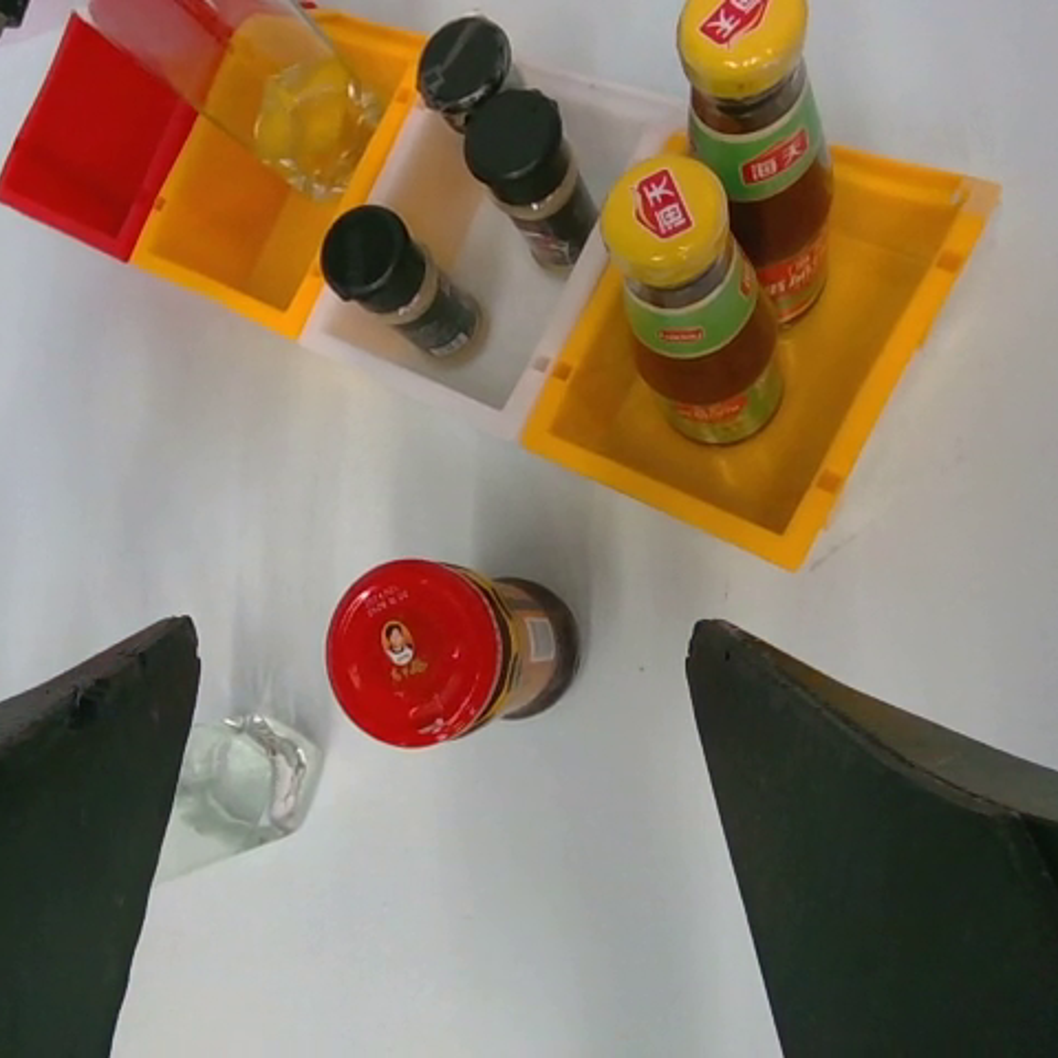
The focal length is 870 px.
estimated width of the red-lidded jar at [441, 649]: 0.057 m
foreground pick, the yellow-capped sauce bottle at [754, 120] vs the red-lidded jar at [441, 649]: the yellow-capped sauce bottle
